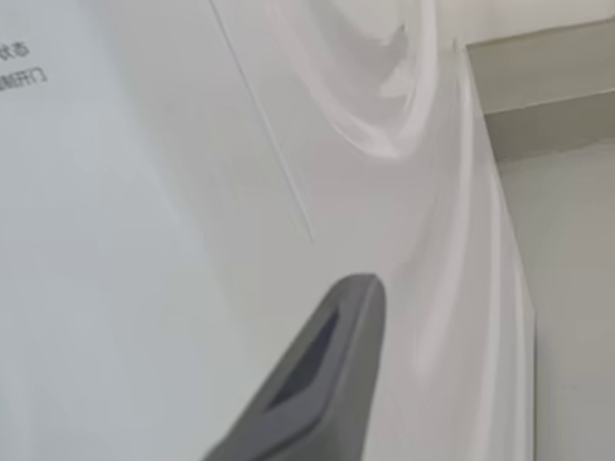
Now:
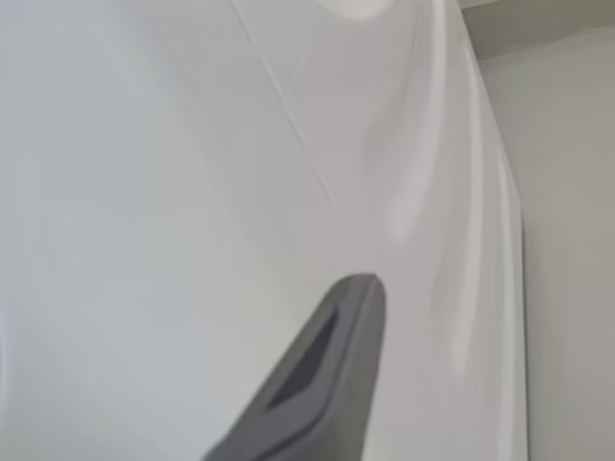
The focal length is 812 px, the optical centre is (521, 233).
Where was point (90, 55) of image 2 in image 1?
[147, 234]
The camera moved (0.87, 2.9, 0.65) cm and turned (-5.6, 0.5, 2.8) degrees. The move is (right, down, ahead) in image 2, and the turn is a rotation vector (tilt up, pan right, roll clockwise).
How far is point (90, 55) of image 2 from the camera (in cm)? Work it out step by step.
Match in image 1: (147, 234)
Lens distortion: small
With the camera's turn undone = (147, 234) rotated by (5.6, -0.5, -2.8) degrees = (136, 173)
Shift in y = 173 - 55 = 118 px
Pixels from centre = 173 - 233 = -60 px
Depth = (focal length * move down - pixels from centre * move ahead) / shift = (812 * 2.9 - (-60) * 0.65) / 118 = (2354.8 - (-39)) / 118 = 2393.8 / 118 = 20.3 cm
